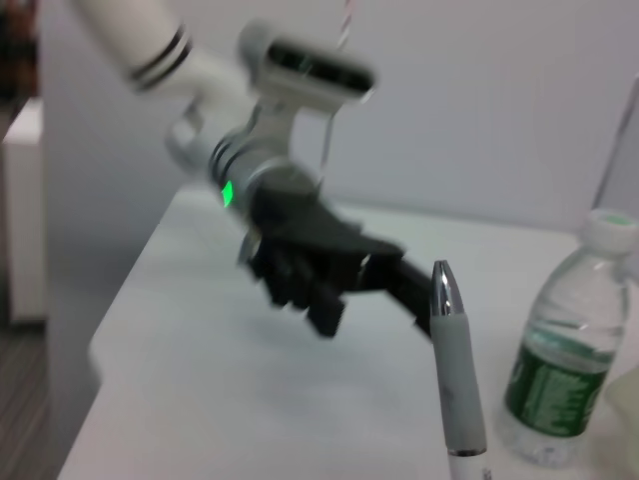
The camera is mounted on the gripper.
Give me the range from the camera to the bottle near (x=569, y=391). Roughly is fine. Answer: 16 in.
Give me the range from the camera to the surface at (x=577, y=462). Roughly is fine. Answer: 17 in.
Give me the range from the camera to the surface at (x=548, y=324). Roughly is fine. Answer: 16 in.
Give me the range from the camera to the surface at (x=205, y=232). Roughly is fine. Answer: 28 in.
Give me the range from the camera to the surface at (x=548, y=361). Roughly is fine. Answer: 16 in.
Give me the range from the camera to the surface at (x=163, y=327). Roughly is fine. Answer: 21 in.
